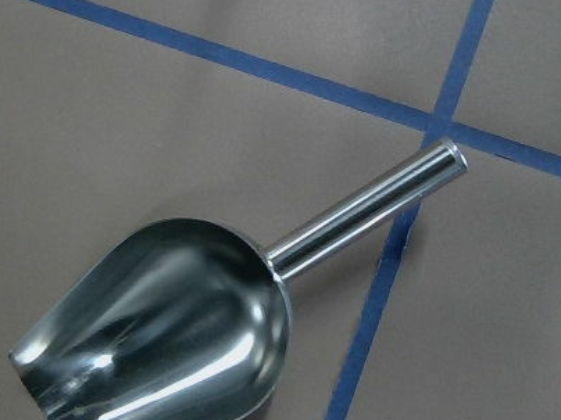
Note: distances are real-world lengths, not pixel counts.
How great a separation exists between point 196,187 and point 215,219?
20mm

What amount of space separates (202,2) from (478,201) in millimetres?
178

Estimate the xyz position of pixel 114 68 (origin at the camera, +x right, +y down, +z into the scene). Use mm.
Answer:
(-89, -76, 342)

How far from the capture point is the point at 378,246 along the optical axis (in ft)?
1.078

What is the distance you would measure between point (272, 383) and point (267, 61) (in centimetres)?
16.4

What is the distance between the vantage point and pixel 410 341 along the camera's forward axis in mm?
324

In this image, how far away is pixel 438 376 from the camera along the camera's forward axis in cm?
32.2

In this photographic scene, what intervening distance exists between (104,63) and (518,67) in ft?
0.708

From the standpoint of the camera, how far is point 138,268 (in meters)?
0.303

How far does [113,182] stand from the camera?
0.337 metres

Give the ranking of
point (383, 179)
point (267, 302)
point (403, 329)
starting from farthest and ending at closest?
point (403, 329)
point (267, 302)
point (383, 179)

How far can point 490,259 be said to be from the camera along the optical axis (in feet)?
1.068

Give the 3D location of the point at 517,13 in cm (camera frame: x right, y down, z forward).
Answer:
(12.2, -10.1, 33.5)

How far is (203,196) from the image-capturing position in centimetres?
33.4

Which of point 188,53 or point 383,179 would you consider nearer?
point 383,179

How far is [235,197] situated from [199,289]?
0.176 ft

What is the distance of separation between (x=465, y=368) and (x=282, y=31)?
0.197m

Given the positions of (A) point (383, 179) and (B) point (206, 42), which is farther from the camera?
(B) point (206, 42)

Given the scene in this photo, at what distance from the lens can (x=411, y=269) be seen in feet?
1.073

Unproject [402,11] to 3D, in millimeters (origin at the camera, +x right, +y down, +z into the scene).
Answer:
(63, -103, 337)

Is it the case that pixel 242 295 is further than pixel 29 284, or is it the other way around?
pixel 29 284

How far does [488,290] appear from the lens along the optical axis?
324 mm

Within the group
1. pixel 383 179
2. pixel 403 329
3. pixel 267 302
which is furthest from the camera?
pixel 403 329
